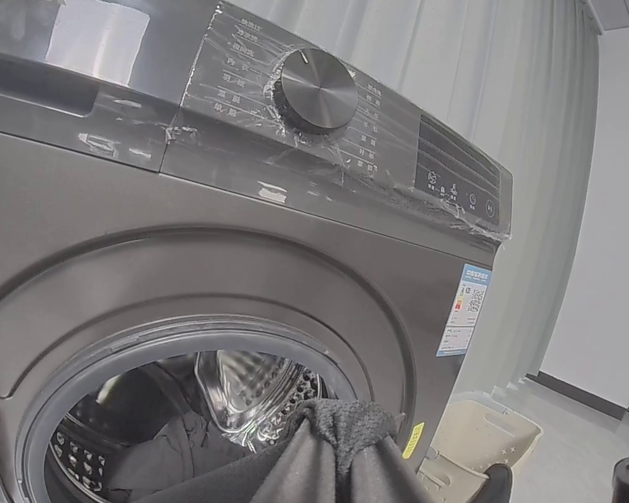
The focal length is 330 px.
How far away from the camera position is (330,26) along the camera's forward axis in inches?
30.58

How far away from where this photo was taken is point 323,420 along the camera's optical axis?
0.251 feet

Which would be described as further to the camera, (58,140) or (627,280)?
(627,280)

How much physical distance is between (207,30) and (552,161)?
1943 mm

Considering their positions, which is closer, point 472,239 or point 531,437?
point 472,239

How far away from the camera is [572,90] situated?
159.2cm

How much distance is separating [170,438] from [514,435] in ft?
2.829

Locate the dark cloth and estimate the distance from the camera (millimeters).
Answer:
[344, 418], 77 millimeters

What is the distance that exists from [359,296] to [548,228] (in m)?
1.844

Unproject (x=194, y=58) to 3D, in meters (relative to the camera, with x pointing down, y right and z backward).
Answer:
(-0.116, -0.074, -0.173)

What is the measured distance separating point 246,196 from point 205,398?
1.570ft

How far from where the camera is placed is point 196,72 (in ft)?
0.572

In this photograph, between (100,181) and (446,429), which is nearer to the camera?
(100,181)

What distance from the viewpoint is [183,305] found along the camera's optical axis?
0.725 feet

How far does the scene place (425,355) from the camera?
34.4cm

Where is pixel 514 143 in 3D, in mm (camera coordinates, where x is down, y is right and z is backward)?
(-482, 894, -1262)

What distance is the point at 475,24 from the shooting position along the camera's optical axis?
1.021m

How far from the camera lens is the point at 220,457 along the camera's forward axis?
462mm
